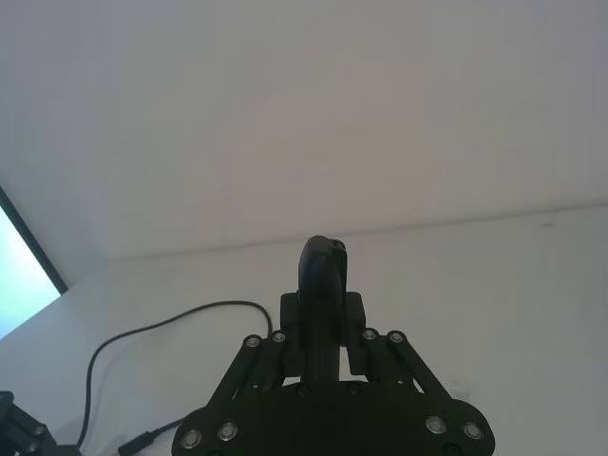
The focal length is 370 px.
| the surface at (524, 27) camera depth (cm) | 41.8 |
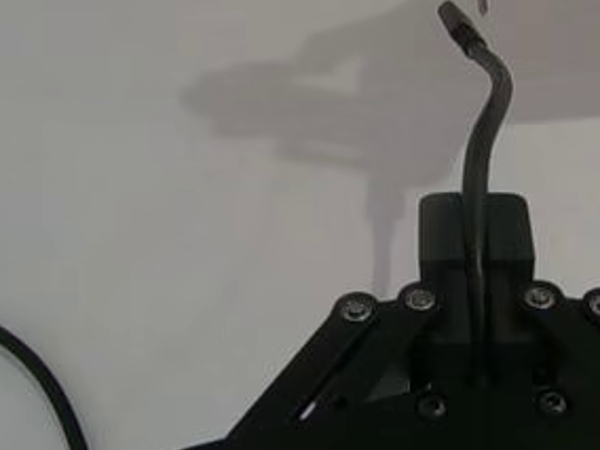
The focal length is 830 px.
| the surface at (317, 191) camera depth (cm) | 33.1 |
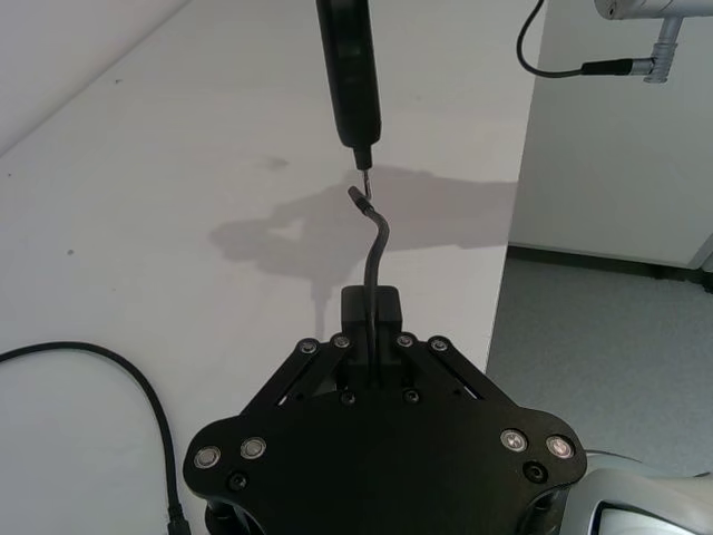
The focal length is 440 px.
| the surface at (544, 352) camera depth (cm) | 114.9 |
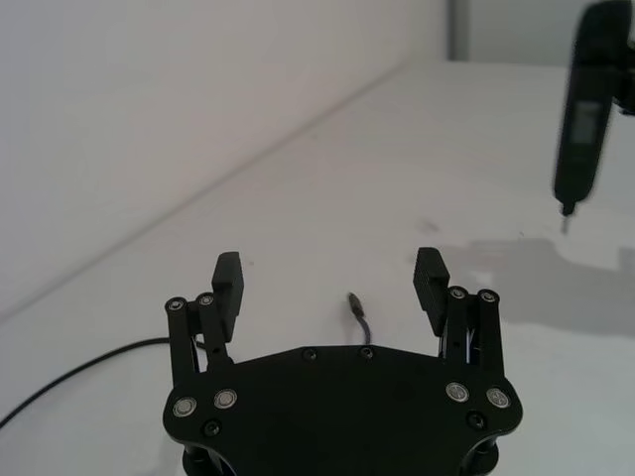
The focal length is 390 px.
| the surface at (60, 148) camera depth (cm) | 40.3 |
